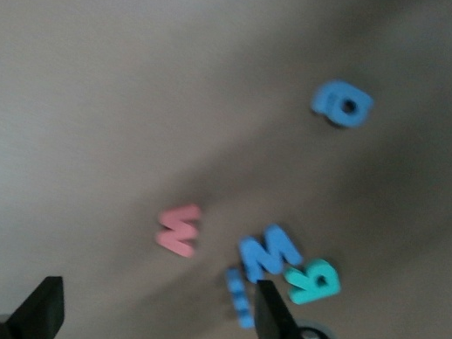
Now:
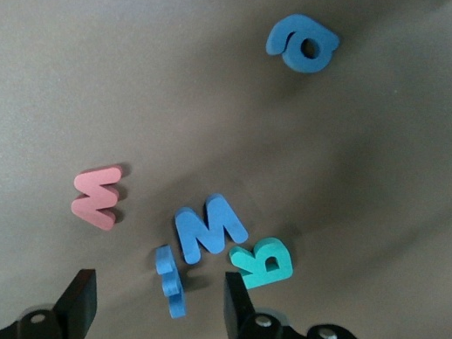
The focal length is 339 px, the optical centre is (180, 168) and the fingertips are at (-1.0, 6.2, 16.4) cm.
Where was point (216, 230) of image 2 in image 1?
[274, 254]
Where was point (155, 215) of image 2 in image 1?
[224, 243]
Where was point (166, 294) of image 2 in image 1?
[235, 308]
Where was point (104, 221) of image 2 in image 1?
[183, 249]
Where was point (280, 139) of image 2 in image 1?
[325, 179]
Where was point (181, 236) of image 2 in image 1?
[245, 260]
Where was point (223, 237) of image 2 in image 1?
[280, 260]
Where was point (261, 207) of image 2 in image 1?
[311, 235]
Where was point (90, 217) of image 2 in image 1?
[171, 245]
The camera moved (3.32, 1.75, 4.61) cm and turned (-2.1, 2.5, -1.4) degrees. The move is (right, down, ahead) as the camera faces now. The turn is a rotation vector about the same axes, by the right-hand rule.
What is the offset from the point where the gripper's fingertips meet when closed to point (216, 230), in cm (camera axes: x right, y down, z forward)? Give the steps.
Same point in image 1: (274, 254)
Lens distortion: small
With the camera's turn undone = (274, 254) rotated by (2.1, -2.5, 1.4) degrees = (256, 242)
Shift in x = 256 - 216 = 40 px
Pixels from centre = 256 - 180 = 76 px
Depth = (focal length × move right - pixels from centre × move ahead) / shift = (339 × 3.32 - 76 × 4.61) / 40 = (1125.48 - 350.36) / 40 = 775.12 / 40 = 19.4 cm
Right of the camera = (x - centre x) × depth / focal length = (216 - 180) × 19.4 / 339 = 2.1 cm
Down from the camera = (y - centre y) × depth / focal length = (230 - 168) × 19.4 / 339 = 3.5 cm
Offset = (right, down, depth) - fingertips = (2.1, 3.5, 19.4) - (-1.0, 6.2, 16.4) = (3.1, -2.7, 3.0) cm
Between the fingers? no
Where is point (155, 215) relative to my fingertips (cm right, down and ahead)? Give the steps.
Same point in image 1: (224, 243)
Lens distortion: small
With the camera's turn undone = (224, 243) rotated by (2.1, -2.5, 1.4) degrees = (207, 231)
Shift in x = 207 - 155 = 52 px
Pixels from centre = 207 - 180 = 27 px
Depth = (focal length × move right - pixels from centre × move ahead) / shift = (339 × 3.32 - 27 × 4.61) / 52 = (1125.48 - 124.47) / 52 = 1001.01 / 52 = 19.3 cm
Right of the camera = (x - centre x) × depth / focal length = (155 - 180) × 19.3 / 339 = -1.4 cm
Down from the camera = (y - centre y) × depth / focal length = (215 - 168) × 19.3 / 339 = 2.7 cm
Offset = (right, down, depth) - fingertips = (-1.4, 2.7, 19.3) - (-1.0, 6.2, 16.4) = (-0.4, -3.5, 2.9) cm
Between the fingers? no
